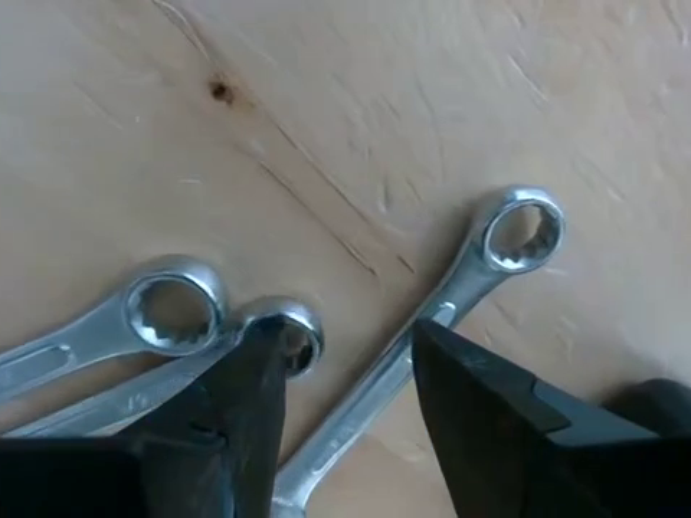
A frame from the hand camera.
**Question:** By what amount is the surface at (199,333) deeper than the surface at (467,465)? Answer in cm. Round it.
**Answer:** Around 2 cm.

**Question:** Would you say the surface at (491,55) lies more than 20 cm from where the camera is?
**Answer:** Nope.

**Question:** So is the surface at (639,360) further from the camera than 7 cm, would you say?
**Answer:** Yep.

